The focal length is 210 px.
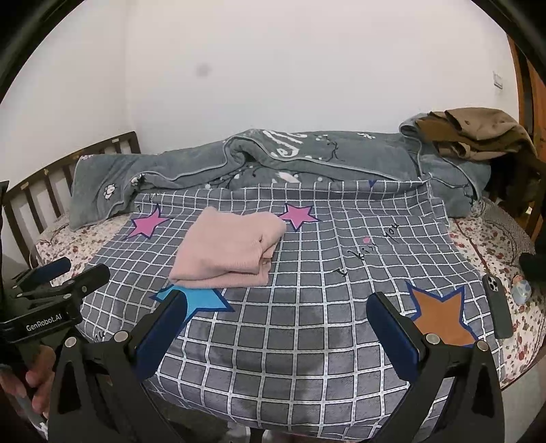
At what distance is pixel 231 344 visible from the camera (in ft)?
0.889

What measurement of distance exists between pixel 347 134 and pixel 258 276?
72.7cm

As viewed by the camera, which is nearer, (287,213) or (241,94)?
(287,213)

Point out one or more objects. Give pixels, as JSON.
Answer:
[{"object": "floral sheet", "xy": [518, 341]}, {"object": "dark phone", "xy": [497, 307]}]

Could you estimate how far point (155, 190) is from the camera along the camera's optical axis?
0.667 meters

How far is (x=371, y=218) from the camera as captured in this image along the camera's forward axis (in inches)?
20.23

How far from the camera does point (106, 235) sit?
0.562m

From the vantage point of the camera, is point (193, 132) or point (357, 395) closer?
point (357, 395)

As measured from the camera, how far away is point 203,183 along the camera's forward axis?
68.2 centimetres

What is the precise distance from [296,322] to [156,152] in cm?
130.7

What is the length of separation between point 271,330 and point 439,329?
0.261 meters

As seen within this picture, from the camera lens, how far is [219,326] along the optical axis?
293 mm

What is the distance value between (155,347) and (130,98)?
1.517 m

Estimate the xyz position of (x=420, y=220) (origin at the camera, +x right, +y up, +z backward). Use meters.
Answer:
(0.390, 0.033, -0.478)

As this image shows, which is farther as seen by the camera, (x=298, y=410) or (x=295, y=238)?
(x=295, y=238)

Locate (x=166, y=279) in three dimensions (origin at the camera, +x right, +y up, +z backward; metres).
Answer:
(-0.225, -0.096, -0.379)

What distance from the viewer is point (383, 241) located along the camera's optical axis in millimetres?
440

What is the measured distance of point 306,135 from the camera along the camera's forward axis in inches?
29.81
